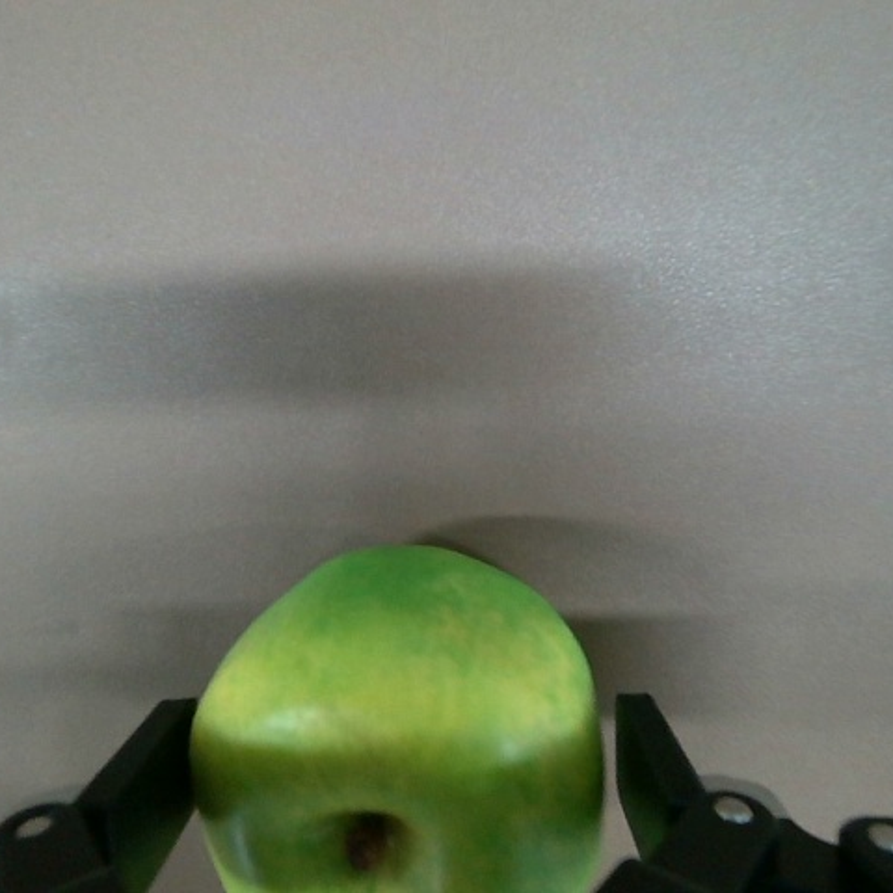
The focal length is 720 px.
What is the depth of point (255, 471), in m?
0.18
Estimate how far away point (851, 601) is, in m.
0.17
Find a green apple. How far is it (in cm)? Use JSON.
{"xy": [397, 733], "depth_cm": 11.4}
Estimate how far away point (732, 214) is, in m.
0.16
